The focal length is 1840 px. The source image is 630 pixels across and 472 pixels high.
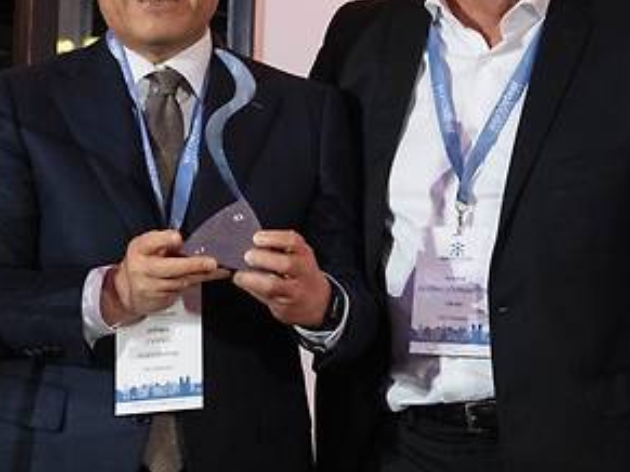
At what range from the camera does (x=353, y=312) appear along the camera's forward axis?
2.15m

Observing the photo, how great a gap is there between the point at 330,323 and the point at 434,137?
386mm

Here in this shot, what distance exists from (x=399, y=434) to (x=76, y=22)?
2.06 meters

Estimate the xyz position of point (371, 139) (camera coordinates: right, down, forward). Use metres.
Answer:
(0.07, -0.13, 2.43)

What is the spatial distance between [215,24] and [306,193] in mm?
2682

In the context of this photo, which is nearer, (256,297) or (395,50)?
(256,297)

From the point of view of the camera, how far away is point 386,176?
2.40 m

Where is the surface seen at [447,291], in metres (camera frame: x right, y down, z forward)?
(0.17, 0.07, 2.33)

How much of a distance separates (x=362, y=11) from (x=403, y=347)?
0.54 metres

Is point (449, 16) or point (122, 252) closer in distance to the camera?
point (122, 252)

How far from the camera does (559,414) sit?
226 cm

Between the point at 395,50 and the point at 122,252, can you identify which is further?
the point at 395,50

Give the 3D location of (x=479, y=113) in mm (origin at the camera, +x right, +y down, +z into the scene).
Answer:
(215, -160, 2406)

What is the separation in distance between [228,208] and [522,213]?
474 mm

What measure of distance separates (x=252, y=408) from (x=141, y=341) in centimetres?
16

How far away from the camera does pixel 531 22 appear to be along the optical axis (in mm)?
2431

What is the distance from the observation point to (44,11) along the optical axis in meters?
4.01

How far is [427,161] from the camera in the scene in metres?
2.40

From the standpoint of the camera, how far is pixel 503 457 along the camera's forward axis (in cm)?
228

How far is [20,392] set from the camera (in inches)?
83.1

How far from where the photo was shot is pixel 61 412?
2.07 m
